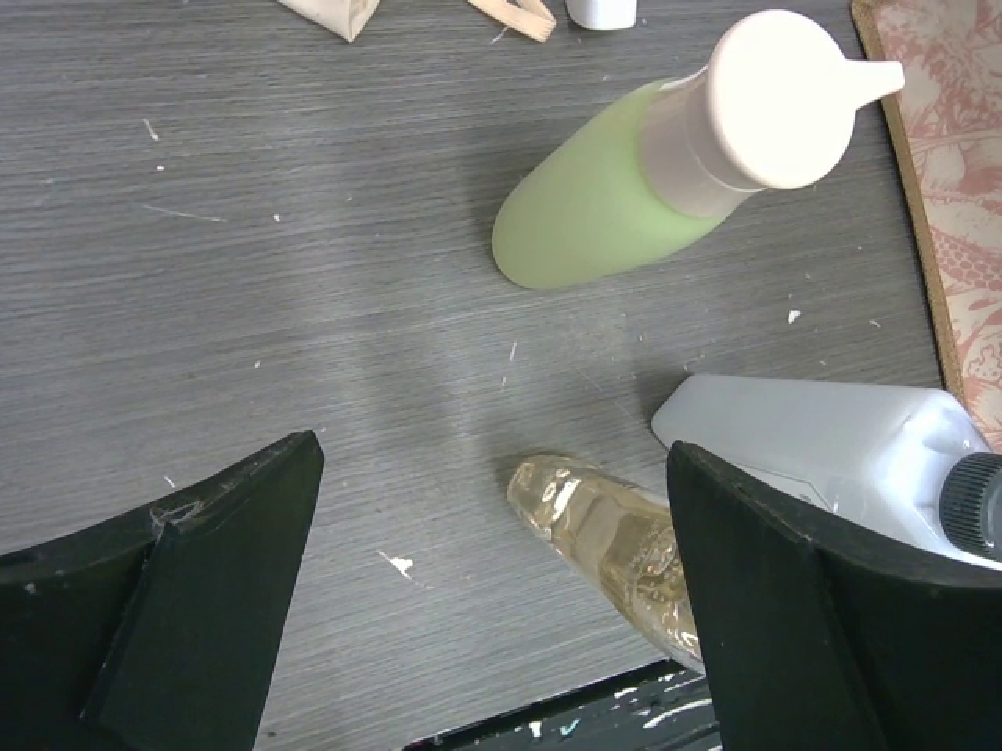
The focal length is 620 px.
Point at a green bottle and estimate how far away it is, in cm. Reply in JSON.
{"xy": [674, 155], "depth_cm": 18.3}
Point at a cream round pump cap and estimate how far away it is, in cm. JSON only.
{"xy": [785, 93], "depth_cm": 16.5}
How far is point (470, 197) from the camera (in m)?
0.328
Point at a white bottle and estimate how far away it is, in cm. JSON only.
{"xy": [896, 460], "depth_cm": 20.8}
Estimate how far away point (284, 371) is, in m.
0.307
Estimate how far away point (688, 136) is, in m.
0.174
